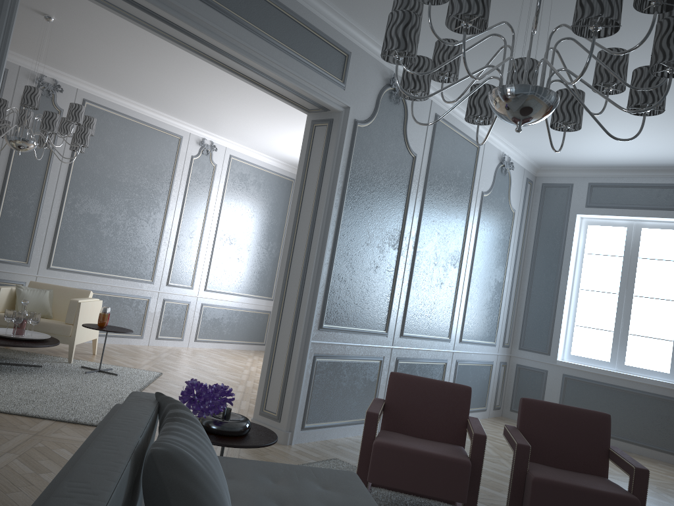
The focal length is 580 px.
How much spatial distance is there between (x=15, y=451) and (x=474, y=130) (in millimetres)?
4266

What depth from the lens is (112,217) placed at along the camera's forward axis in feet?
21.5

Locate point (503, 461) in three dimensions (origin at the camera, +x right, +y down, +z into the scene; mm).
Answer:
(1218, 1596, 4262)

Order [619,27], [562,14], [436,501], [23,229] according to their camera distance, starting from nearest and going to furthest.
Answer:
[619,27]
[436,501]
[562,14]
[23,229]

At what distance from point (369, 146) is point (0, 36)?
2418 millimetres

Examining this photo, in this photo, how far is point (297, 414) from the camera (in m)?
3.73

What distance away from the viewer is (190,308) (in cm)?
749

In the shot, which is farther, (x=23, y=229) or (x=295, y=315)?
(x=23, y=229)

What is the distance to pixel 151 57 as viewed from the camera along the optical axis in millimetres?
5091

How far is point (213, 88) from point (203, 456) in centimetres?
500

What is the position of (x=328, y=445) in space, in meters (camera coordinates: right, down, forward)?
(-0.05, 1.34, 3.86)

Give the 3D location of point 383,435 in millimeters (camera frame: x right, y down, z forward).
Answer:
(228, 944, 2867)

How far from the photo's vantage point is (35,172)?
19.3ft

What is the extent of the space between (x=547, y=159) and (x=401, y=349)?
2.79 meters

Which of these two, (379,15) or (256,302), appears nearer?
(379,15)

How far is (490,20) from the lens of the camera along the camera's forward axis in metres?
3.48

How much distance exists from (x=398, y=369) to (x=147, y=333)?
12.0 ft

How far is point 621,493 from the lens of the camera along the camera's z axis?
8.17 ft

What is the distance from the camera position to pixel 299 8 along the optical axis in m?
3.48

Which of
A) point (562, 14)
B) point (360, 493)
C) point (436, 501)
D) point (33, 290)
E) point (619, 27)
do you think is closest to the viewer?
point (619, 27)

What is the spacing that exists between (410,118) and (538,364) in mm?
3194

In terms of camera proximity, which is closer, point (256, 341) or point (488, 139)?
point (488, 139)

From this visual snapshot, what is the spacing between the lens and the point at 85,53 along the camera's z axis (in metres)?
5.28
